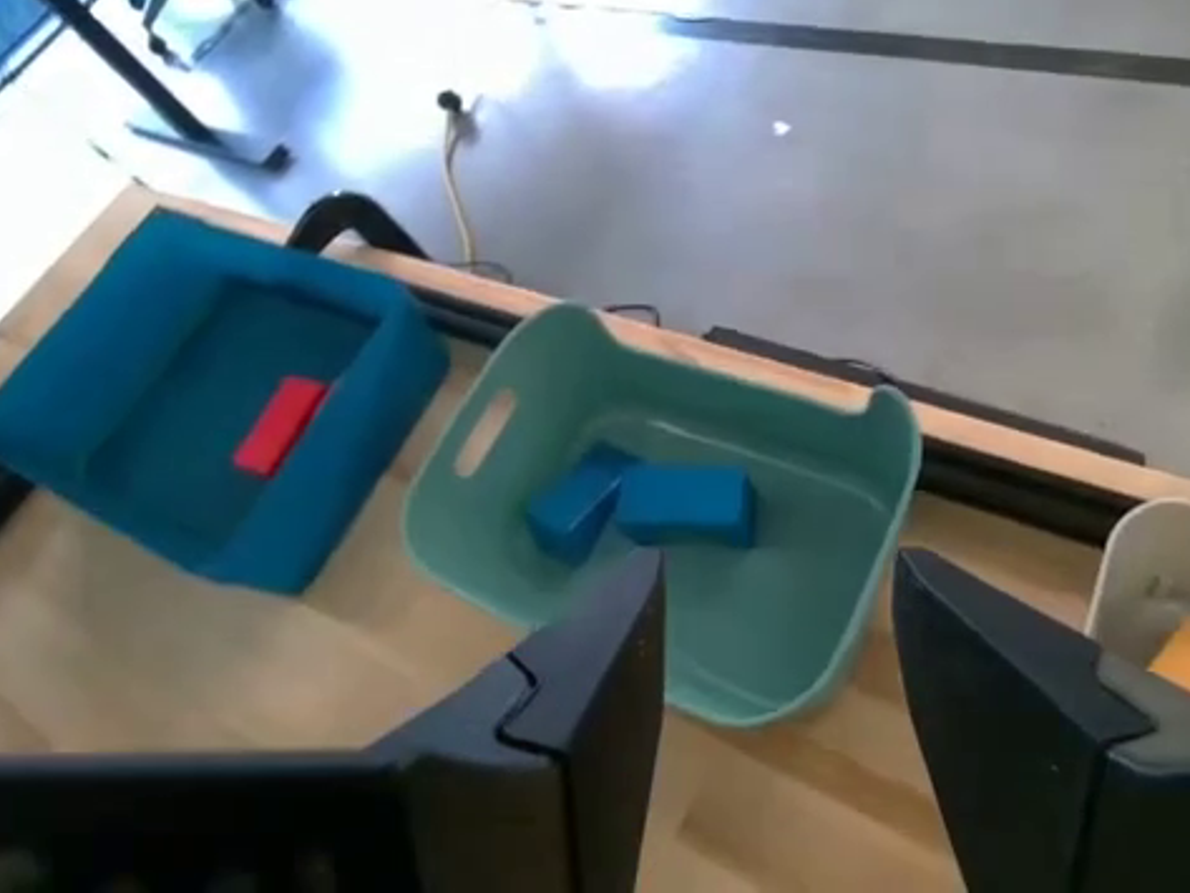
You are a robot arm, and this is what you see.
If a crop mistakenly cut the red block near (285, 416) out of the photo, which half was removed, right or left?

left

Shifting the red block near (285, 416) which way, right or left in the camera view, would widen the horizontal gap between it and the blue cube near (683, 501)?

left

